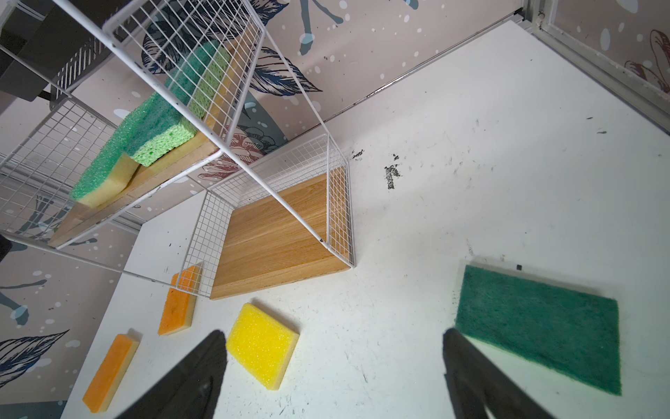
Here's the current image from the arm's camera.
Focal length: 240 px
If the yellow sponge seen at x=261, y=342 is ranked as more distant from the camera than the green sponge seen at x=550, y=323, is that ranking correct or wrong? Answer: correct
If the yellow sponge seen at x=261, y=342 and the green sponge seen at x=550, y=323 got mixed up and traded places, where would the green sponge seen at x=550, y=323 sit relative to the yellow sponge seen at x=261, y=342 afterward, right or left? Answer: left
In the camera's view, which way, right or left, should the yellow sponge seen at x=261, y=342 be pushed to move it toward the gripper? Answer: right
